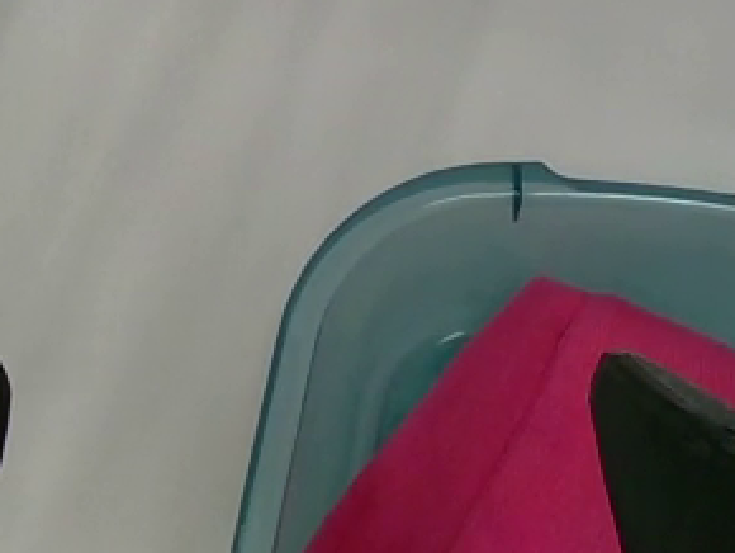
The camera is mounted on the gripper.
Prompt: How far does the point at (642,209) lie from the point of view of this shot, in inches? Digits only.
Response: 14.0

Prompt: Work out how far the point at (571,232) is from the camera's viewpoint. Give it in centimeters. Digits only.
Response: 36.6

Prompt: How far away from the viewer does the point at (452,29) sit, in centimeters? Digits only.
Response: 48.1

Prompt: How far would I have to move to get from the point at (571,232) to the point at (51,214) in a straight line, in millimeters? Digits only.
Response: 241

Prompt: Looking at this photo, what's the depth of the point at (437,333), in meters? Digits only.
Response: 0.410

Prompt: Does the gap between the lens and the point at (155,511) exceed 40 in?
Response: no

